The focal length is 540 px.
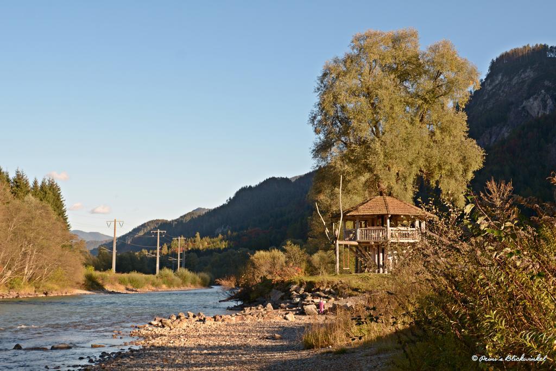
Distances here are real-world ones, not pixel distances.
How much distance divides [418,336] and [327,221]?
35.8m

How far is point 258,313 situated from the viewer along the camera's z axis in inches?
982

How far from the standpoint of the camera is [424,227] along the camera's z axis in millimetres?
9703

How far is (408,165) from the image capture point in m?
34.0

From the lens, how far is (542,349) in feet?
18.5

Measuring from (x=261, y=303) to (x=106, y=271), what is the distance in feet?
156

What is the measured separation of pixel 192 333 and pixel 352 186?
1867 centimetres

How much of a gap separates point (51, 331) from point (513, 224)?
846 inches

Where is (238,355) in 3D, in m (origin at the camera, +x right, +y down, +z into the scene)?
(-0.98, 4.22, 13.40)

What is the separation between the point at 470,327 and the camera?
643cm

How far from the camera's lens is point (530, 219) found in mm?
6668

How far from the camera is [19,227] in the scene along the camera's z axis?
51844mm

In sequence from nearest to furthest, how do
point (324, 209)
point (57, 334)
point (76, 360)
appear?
1. point (76, 360)
2. point (57, 334)
3. point (324, 209)

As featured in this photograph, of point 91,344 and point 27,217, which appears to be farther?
point 27,217

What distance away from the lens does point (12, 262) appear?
5284cm

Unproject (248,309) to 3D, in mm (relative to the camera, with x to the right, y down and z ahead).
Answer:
(-1486, 6363, 27594)

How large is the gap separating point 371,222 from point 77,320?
1866 centimetres

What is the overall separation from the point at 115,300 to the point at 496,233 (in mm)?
47120

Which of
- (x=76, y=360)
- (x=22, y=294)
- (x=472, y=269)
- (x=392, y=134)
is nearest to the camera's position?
(x=472, y=269)

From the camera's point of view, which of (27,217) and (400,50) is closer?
(400,50)

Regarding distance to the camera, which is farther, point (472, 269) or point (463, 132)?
point (463, 132)

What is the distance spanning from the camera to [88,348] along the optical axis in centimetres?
1753

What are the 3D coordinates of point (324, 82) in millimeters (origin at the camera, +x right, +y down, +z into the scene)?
(3175, -7055, 36875)
